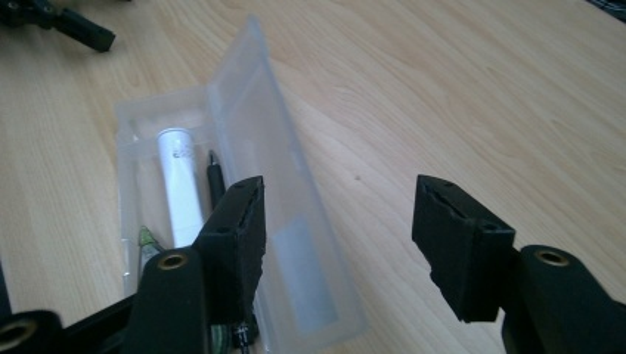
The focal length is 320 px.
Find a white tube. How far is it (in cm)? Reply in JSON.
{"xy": [176, 158], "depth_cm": 22.1}
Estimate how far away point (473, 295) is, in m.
0.073
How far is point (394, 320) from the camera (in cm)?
19.8
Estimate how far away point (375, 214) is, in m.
0.232
